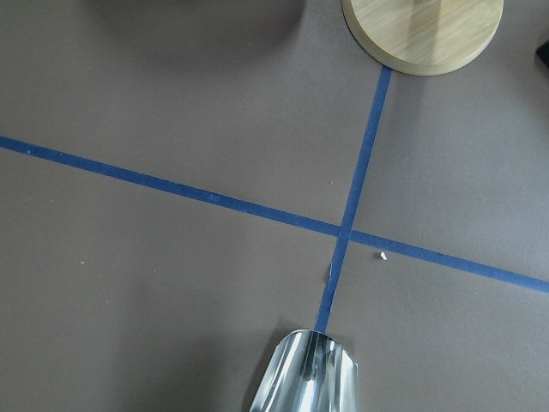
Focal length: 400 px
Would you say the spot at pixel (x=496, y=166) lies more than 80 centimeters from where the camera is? no
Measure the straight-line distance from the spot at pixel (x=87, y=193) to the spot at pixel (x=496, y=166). 36.8 centimeters
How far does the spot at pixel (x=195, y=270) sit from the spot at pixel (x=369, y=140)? 19.4 centimeters
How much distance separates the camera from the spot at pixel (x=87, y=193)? 34.6 centimeters
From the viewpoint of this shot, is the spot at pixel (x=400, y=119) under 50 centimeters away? yes
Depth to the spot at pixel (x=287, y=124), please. 35.7 centimeters
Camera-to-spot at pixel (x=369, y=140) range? 36.0 centimeters
